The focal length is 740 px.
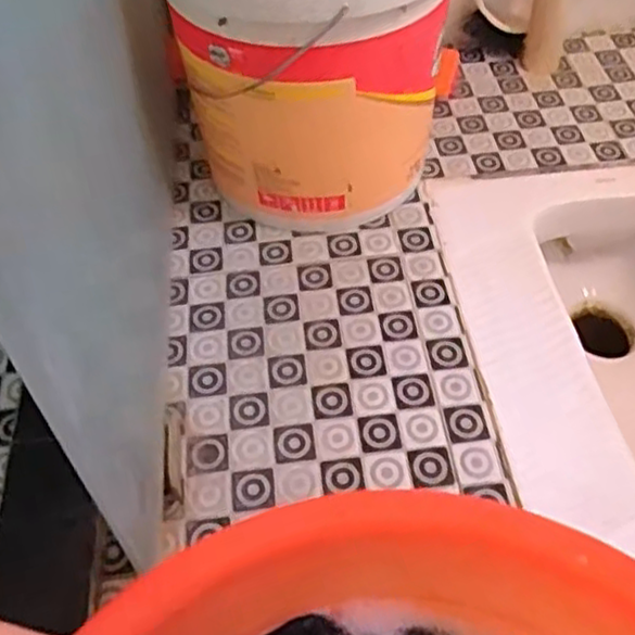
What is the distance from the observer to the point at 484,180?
0.830 m

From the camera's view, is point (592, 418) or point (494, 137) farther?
point (494, 137)

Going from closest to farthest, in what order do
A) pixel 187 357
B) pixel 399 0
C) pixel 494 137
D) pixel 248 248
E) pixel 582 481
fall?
pixel 399 0
pixel 582 481
pixel 187 357
pixel 248 248
pixel 494 137

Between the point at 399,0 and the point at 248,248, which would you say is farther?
the point at 248,248

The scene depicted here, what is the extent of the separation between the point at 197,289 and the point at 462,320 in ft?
0.878

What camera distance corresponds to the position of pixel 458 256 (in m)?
0.766

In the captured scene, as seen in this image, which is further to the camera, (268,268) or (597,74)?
(597,74)

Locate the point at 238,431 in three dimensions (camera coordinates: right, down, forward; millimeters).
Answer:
(-69, 98, 659)

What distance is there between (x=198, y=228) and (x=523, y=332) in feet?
1.181

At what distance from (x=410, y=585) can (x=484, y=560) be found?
53mm

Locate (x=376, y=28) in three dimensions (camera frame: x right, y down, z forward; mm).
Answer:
(48, -236, 583)

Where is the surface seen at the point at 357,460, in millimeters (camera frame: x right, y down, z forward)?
(34, 119, 640)

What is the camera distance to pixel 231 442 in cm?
65.2

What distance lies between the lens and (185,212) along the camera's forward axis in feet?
2.683

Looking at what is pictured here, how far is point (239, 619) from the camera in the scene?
0.476 meters

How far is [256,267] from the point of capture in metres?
0.769

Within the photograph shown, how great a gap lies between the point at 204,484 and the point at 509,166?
19.34 inches

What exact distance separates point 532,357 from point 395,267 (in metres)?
0.166

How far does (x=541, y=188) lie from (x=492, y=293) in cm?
16.3

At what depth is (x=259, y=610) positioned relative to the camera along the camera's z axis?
483 millimetres

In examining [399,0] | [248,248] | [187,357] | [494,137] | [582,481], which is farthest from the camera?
[494,137]

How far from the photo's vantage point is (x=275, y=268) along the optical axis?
2.510 ft

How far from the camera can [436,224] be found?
0.796m
